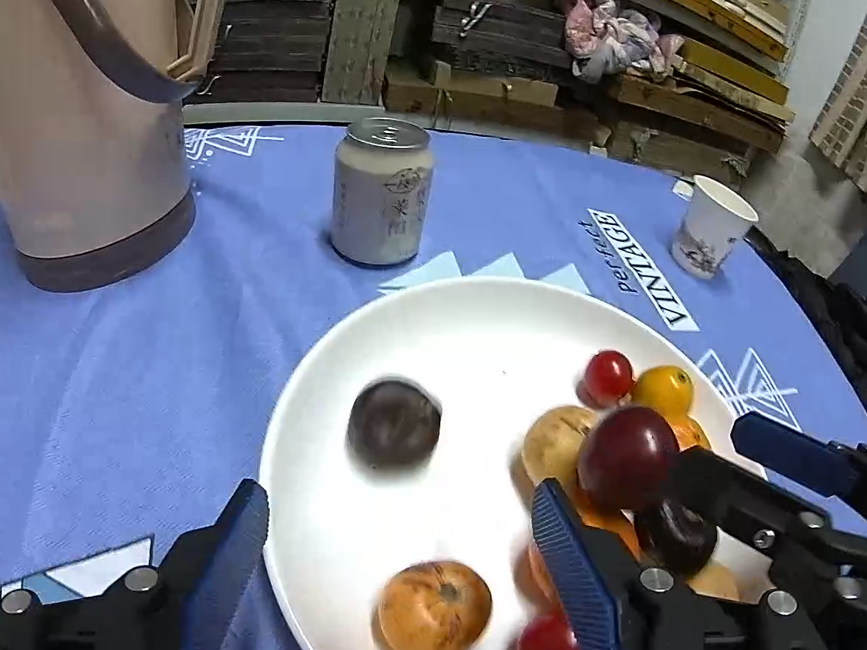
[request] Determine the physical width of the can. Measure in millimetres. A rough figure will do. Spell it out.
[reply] Sixty-one millimetres.
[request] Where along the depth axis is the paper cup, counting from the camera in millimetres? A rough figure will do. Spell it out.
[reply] Three hundred thirty-seven millimetres.
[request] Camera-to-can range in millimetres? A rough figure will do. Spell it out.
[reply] Two hundred sixty-two millimetres.
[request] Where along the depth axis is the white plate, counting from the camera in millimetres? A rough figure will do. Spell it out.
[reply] Two hundred sixty-four millimetres.
